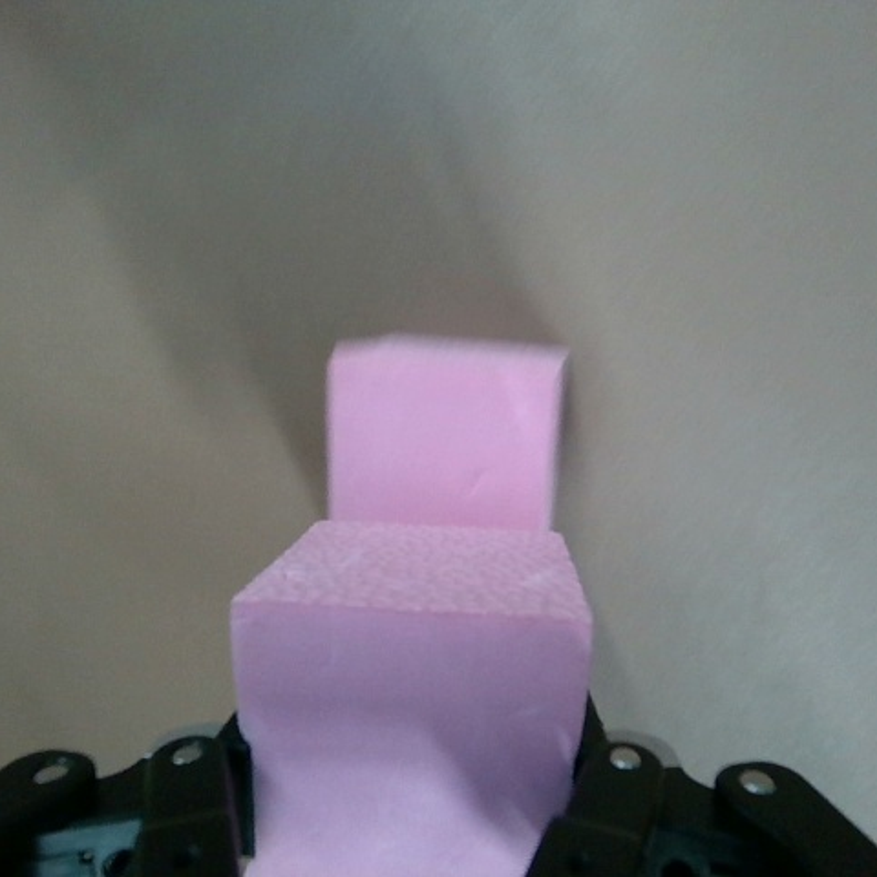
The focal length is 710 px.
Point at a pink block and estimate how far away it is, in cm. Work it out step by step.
Location: (412, 658)
Opposite edges: (238, 699), (585, 699)
Span in the image = 585 - 238 = 347 px
Actual span ≈ 5.6 cm
Depth = focal length · actual span / span in the image = 710 · 5.6 / 347 = 11.5 cm
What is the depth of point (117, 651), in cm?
28.2
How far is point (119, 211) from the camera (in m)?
0.24
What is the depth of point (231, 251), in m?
0.24
